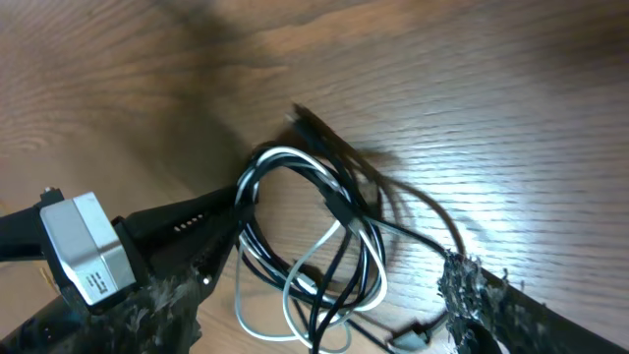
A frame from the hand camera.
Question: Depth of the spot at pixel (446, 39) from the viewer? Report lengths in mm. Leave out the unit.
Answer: 138

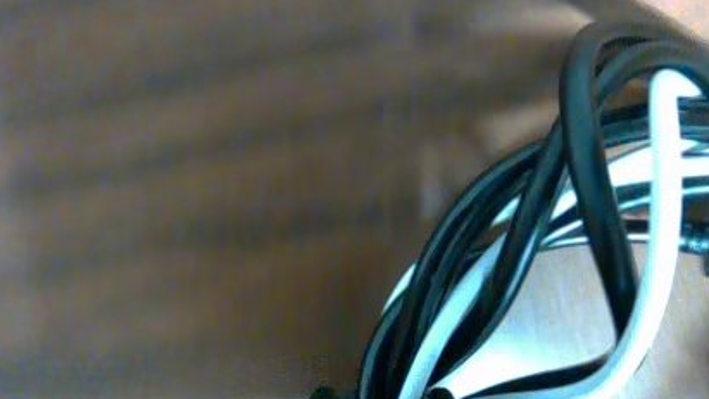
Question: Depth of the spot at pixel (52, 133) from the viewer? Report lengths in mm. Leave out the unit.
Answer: 91

